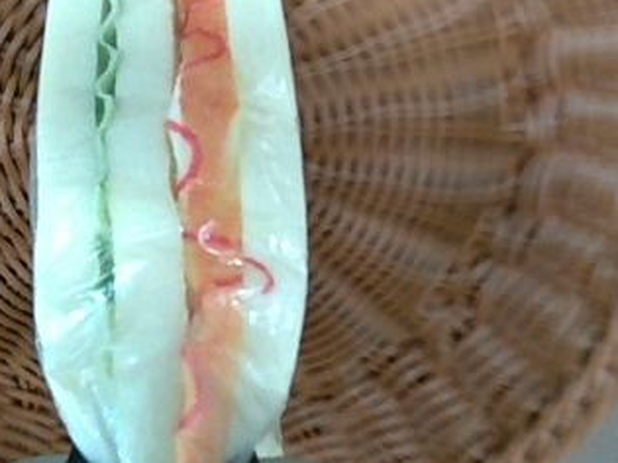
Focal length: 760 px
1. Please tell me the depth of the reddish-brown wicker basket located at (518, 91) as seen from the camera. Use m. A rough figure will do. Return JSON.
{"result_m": 0.24}
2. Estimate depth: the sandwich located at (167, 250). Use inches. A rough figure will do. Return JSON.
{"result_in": 5}
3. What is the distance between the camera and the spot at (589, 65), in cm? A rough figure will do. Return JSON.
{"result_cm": 22}
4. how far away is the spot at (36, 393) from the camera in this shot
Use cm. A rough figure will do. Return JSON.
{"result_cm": 26}
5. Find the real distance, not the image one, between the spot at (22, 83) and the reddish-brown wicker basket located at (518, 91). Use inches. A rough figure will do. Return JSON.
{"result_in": 6}
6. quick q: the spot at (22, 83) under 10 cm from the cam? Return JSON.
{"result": false}
